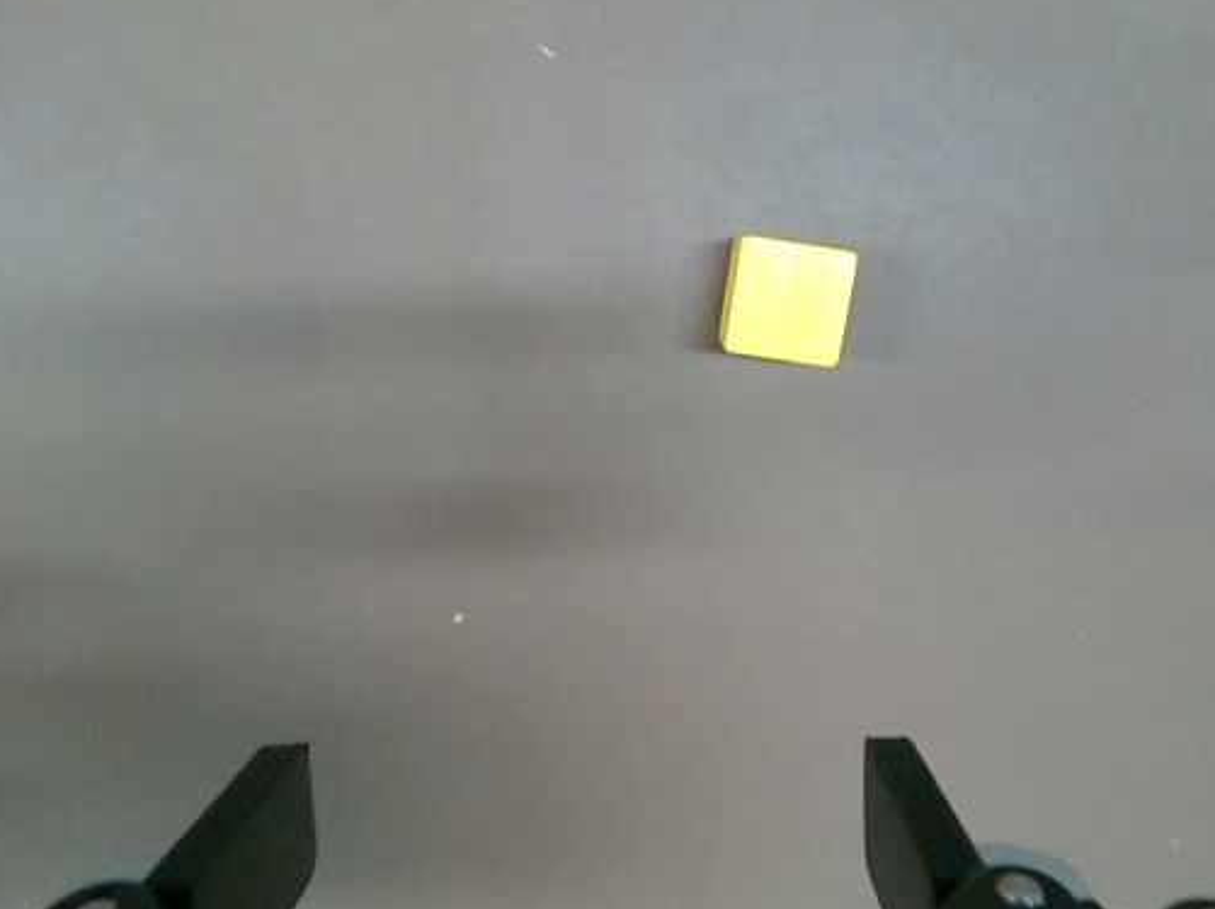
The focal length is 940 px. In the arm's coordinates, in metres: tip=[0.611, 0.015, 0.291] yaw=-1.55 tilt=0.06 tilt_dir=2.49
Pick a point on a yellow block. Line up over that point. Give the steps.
Yellow block: pixel (786, 289)
Where the gripper would land: (646, 439)
Gap right in the image ≈ 0.061 m
Gap up in the image ≈ 0.073 m
Image right, in the arm's axes = (cos(yaw), sin(yaw)) = (cos(-1.55), sin(-1.55)) = (0.021, -1.000)
Image up, in the arm's axes = (-sin(yaw), cos(yaw)) = (1.000, 0.021)
Move = gap right * image right + gap up * image up = 0.061 * (0.021, -1.000) + 0.073 * (1.000, 0.021) = (0.074, -0.059) m
New position = tip + move = (0.611, 0.015) + (0.074, -0.059) = (0.685, -0.044) m
Distance to move = sqrt(0.074^2 + (-0.059)^2) = 0.095 m
Lined up before the move (within 0.02 m)? 0.095 >= 0.02, so no
